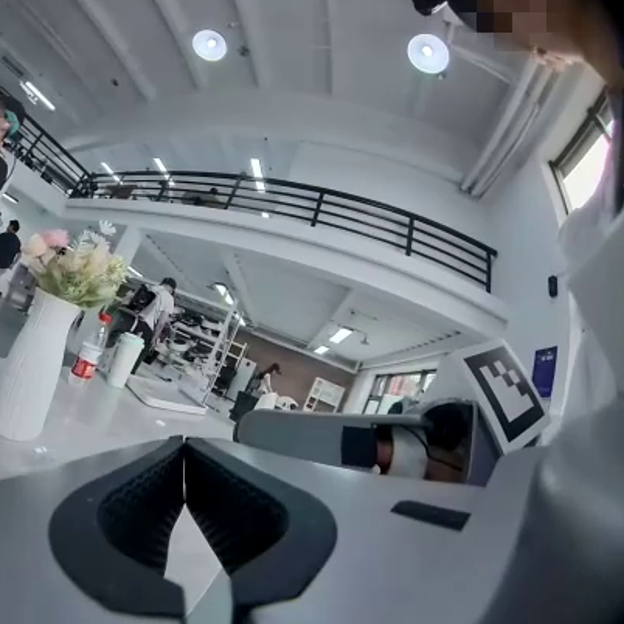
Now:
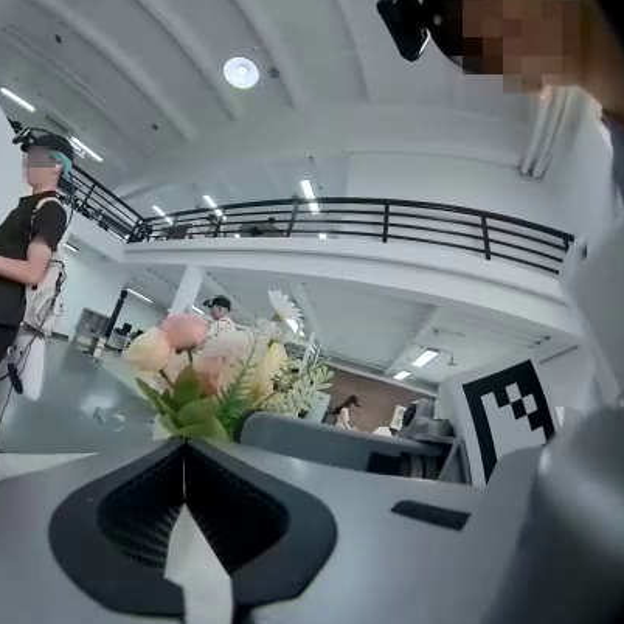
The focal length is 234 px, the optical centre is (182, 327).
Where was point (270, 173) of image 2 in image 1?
[224, 146]
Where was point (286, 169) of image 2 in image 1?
[240, 146]
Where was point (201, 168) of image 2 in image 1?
[155, 131]
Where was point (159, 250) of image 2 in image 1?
[101, 208]
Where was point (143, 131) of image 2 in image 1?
[103, 85]
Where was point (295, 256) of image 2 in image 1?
[235, 230]
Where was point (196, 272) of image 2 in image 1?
[135, 234]
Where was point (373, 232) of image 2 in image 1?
[310, 217]
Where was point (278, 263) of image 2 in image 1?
[213, 233]
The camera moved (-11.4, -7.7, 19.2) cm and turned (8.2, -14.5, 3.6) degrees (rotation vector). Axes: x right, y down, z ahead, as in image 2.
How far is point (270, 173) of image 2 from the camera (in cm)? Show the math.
Same point in image 1: (224, 146)
Lens distortion: too large to triangulate
Depth by eye ≈ 545.7 cm
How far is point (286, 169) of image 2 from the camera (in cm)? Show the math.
Same point in image 1: (240, 146)
Lens distortion: too large to triangulate
Depth by eye ≈ 517.9 cm
